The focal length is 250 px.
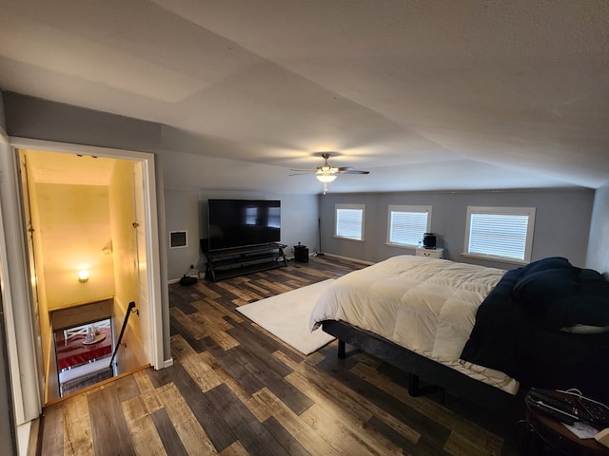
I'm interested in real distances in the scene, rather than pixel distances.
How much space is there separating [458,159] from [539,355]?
293 centimetres

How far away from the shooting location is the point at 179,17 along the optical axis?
88 centimetres

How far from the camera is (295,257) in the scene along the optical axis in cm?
722

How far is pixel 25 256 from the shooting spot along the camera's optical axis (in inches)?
74.4

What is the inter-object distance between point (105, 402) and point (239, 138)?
2.77m

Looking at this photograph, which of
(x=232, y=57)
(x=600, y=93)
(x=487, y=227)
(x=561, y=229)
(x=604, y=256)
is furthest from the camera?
(x=487, y=227)

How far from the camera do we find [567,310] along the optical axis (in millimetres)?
1543

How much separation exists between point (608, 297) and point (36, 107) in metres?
4.04

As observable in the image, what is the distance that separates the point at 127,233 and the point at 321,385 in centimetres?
310

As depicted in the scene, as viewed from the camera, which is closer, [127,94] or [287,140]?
[127,94]

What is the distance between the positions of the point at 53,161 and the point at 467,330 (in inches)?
194

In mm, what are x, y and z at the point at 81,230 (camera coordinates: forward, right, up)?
(4551, -4078, -43)

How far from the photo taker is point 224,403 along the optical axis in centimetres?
213

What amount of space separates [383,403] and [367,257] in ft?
16.2

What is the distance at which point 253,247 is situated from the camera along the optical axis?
6.15m

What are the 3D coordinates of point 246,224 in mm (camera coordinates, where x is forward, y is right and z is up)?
(5984, -1383, 80)

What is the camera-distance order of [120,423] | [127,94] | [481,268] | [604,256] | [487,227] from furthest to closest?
[487,227], [481,268], [604,256], [120,423], [127,94]

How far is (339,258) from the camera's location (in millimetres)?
7469

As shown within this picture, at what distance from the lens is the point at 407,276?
111 inches

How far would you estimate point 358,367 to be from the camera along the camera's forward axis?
2.61m

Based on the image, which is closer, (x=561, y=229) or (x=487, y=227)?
(x=561, y=229)

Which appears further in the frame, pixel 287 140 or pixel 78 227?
pixel 78 227

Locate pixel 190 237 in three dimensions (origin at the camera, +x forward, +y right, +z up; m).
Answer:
(5.43, -2.48, -0.22)
